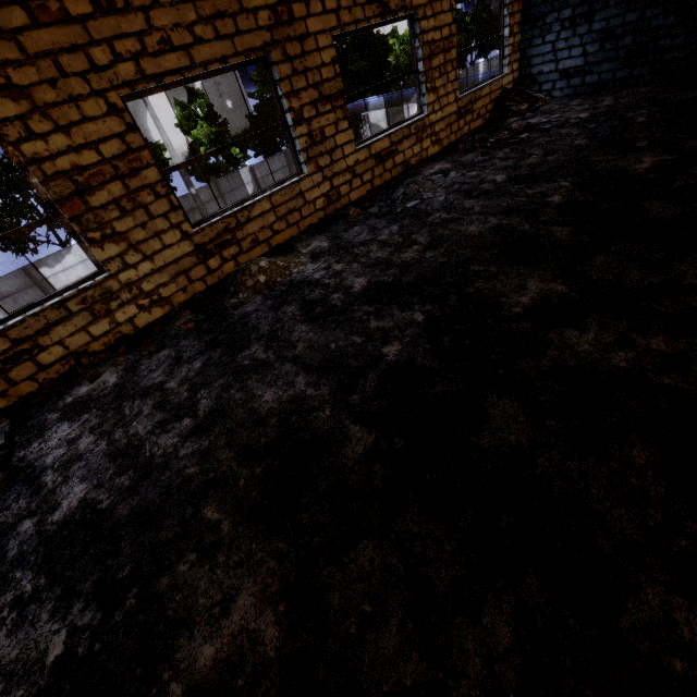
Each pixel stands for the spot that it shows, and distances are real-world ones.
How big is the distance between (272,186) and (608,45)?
11038 mm

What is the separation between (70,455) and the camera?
4.23 metres

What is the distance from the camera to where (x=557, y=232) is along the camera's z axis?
17.2 feet

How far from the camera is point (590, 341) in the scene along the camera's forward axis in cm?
350

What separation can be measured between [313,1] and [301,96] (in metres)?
1.60

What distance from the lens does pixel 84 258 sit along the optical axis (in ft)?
64.2

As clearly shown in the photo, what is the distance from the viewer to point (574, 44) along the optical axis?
35.0ft

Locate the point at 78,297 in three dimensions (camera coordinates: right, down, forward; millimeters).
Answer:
(-4375, -822, 5656)

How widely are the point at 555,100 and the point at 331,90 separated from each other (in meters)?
8.65

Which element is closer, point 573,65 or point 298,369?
point 298,369

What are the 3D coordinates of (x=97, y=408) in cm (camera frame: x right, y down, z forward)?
(-348, 84, 483)

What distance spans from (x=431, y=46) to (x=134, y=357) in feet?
33.9

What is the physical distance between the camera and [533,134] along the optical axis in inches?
367

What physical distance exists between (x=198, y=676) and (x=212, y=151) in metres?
7.29

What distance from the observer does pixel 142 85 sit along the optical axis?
17.6ft

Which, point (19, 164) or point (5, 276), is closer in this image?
point (19, 164)

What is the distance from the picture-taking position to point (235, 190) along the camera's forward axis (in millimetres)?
24031

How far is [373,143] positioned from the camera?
873 cm

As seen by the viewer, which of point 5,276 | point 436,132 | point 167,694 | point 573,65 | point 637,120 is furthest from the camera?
point 5,276

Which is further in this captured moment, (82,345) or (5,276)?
(5,276)

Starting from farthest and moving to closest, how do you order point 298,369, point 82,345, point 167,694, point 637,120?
point 637,120 → point 82,345 → point 298,369 → point 167,694

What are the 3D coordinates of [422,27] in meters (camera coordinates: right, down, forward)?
(1.82, -7.94, 8.63)

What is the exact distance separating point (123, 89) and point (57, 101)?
91 centimetres
